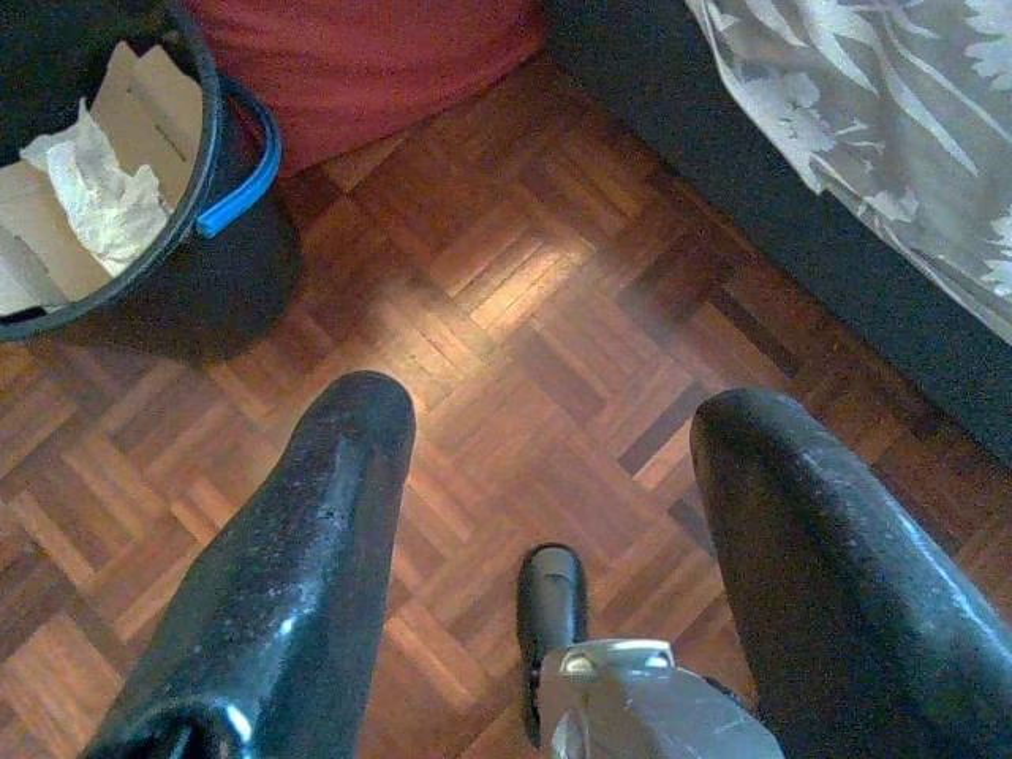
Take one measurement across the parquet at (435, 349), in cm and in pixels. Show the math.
Real span ≈ 57.8 cm
Edge pixels: (381, 143), (518, 661)
Span in pixels = √((518 - 381)² + (661 - 143)²) = 536 px
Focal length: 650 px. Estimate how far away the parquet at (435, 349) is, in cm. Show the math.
Depth = focal length × real span / span in pixels = 650 × 57.8 / 536 = 70.1 cm
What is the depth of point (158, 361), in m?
0.704
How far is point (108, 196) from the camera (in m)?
0.555
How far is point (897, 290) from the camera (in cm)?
54.5
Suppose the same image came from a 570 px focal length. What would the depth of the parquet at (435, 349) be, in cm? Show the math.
Depth = focal length × real span / span in pixels = 570 × 57.8 / 536 = 61.5 cm
